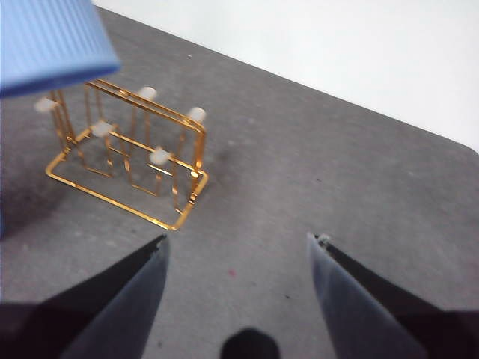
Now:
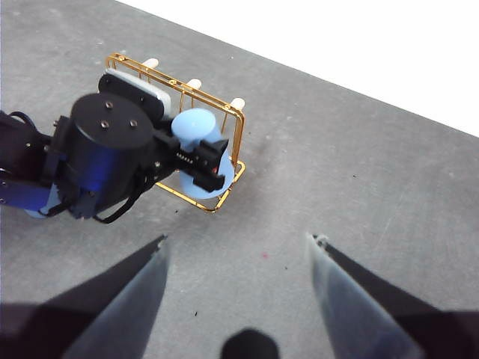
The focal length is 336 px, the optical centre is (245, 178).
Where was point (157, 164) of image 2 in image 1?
moved
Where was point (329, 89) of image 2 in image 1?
[291, 88]
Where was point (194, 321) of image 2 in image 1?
[157, 352]
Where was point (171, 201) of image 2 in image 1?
[127, 220]
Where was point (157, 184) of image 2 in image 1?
[111, 202]
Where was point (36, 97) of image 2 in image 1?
out of view
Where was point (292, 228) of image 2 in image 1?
[258, 240]
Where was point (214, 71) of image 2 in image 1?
[170, 71]
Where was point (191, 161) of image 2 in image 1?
moved
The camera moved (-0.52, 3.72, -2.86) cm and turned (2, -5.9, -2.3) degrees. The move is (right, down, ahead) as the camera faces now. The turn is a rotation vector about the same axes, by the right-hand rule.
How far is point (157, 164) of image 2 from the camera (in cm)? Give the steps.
Match in image 1: it moved, so can't triangulate
Estimated depth ≈ 33.6 cm
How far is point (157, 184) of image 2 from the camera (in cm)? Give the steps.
Match in image 1: (111, 202)
Lens distortion: small
Without the rotation = (111, 202) rotated by (-2, 5.9, 2.3) degrees = (148, 208)
Parallax in y = 208 - 184 = 24 px
Pixels from centre = 208 - 178 = 30 px
Depth = (focal length × move down - pixels from centre × move ahead) / parallax = (336 × 3.72 - 30 × (-2.86)) / 24 = (1249.92 - (-85.8)) / 24 = 1335.72 / 24 = 55.7 cm
